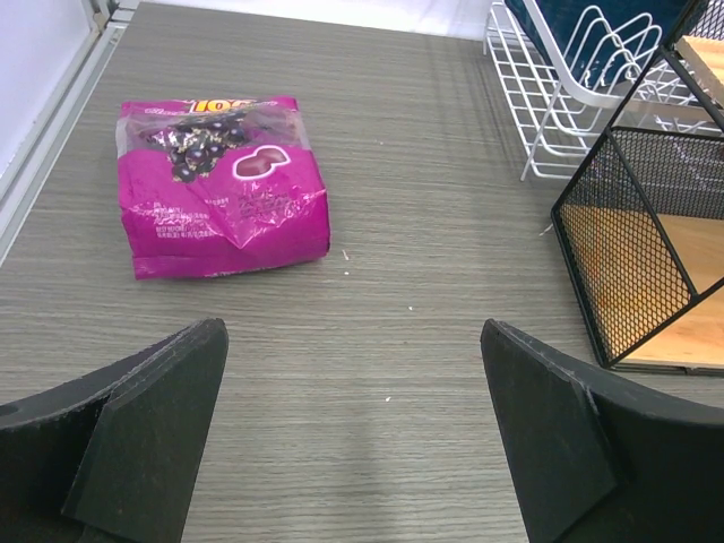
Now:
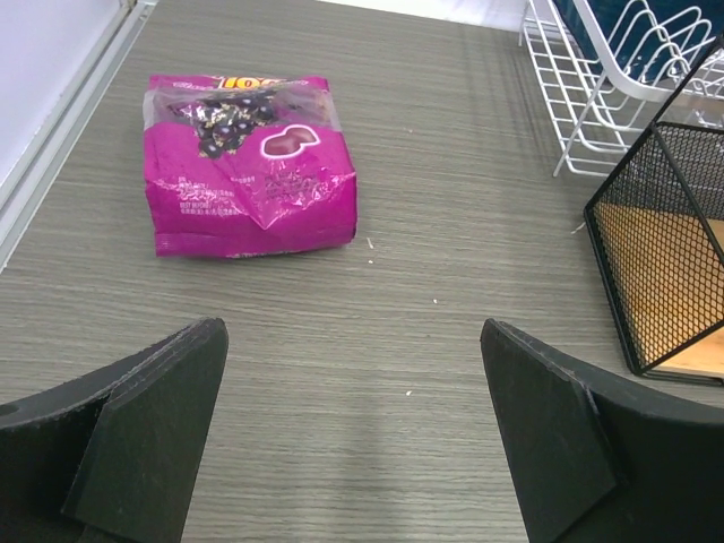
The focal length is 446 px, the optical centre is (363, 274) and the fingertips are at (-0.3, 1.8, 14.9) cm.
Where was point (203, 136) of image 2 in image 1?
[176, 161]
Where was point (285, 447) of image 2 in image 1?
[270, 458]
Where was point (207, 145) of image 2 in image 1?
[180, 169]
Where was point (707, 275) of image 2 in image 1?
[662, 271]
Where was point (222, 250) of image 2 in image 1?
[200, 270]
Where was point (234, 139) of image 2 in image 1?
[207, 162]
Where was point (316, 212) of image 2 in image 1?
[289, 229]
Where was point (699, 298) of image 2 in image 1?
[656, 293]
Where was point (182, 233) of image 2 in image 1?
[160, 256]
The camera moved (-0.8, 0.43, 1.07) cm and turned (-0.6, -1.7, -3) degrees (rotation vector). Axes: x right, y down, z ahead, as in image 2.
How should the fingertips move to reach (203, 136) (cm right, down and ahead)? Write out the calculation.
Match in image 1: (176, 161)
Lens distortion: small, but there's too little parallax to triangulate reliably
Estimated depth ≈ 27.5 cm
Right of the camera = (x − centre x) × depth / focal length = (203 − 363) × 27.5 / 446 = -9.9 cm
Down from the camera = (y − centre y) × depth / focal length = (136 − 274) × 27.5 / 446 = -8.5 cm
From the fingertips = (right, down, depth) − fingertips = (-9.9, -8.5, 27.5) − (-0.3, 1.8, 14.9) = (-9.6, -10.3, 12.6) cm
Between the fingers? no
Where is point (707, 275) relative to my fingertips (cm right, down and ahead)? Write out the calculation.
Match in image 1: (662, 271)
Lens distortion: small
With the camera's turn undone = (662, 271) rotated by (0.6, 1.7, 3) degrees = (681, 283)
Disparity in x = 681 − 707 = -26 px
Pixels from centre = 681 − 363 = 318 px
Depth = (focal length × move right − pixels from centre × move ahead) / disparity = (446 × (-0.8) − 318 × 1.07) / (-26) = (-356.8 − 340.26) / (-26) = -697.06 / (-26) = 26.8 cm
Right of the camera ≈ 21.0 cm
Down from the camera ≈ 0.1 cm
From the fingertips = (right, down, depth) − fingertips = (21.0, 0.1, 26.8) − (-0.3, 1.8, 14.9) = (21.3, -1.7, 11.9) cm
Between the fingers? no
